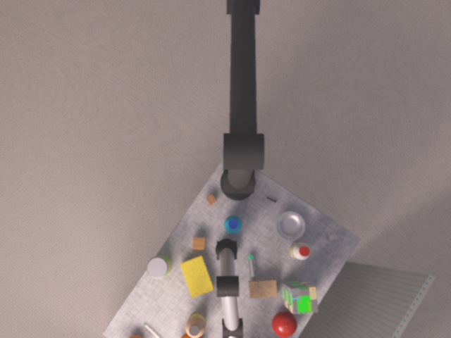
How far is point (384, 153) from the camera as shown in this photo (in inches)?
100.85

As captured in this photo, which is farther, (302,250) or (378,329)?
(378,329)

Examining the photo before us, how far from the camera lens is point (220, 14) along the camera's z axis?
2.672m

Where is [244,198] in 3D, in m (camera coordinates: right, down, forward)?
(0.060, 0.096, 1.578)

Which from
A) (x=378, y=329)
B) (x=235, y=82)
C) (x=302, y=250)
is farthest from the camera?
(x=378, y=329)

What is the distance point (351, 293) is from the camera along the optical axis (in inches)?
81.64

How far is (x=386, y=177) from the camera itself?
2.544m

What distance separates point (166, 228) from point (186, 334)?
104.1 cm

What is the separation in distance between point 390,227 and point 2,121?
2.083 metres

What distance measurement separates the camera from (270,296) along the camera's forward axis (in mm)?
1528

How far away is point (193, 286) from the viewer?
60.18 inches

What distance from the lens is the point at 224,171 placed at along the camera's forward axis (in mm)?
1474

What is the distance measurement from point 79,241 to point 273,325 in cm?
133.1

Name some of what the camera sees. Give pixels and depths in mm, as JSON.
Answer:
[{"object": "sponge", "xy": [196, 276], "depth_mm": 1533}]

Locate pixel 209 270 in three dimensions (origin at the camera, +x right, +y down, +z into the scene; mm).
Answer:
(-51, 324, 1575)

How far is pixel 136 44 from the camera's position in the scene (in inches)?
104.13

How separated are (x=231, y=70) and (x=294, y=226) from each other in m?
0.588

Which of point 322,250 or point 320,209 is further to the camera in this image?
point 320,209
